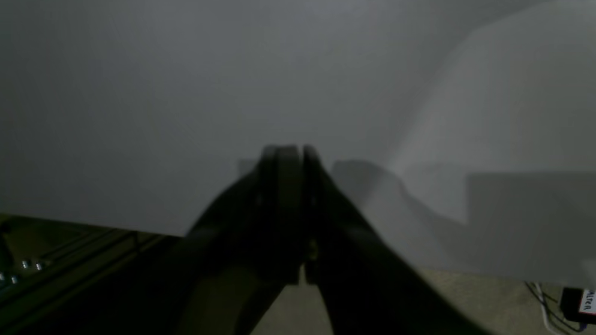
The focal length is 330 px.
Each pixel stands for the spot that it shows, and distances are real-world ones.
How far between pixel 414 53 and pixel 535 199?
0.083 m

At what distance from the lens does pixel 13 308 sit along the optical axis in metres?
0.344

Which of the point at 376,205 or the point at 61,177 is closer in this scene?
the point at 376,205

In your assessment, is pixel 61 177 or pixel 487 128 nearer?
pixel 487 128

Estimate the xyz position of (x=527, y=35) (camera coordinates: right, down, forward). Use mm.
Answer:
(86, -49, 127)

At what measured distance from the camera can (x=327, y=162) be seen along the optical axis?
0.178 m

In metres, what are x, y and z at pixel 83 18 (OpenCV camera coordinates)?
(-0.140, -0.097, 0.210)

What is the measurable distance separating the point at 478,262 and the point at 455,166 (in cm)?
5.2

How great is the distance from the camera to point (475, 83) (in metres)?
0.139

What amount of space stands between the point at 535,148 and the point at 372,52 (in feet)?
0.260

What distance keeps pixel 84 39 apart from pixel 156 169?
99mm

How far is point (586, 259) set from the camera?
5.66 inches

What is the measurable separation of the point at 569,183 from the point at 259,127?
0.145 metres

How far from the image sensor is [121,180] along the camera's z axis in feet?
0.740

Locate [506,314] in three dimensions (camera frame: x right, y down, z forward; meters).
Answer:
(0.421, 0.297, 0.655)

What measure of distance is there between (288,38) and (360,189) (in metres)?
0.085

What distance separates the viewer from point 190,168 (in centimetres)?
20.7

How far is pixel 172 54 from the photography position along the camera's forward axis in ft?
0.630

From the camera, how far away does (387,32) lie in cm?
14.6

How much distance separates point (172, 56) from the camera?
7.56 inches

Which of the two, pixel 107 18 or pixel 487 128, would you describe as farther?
pixel 107 18
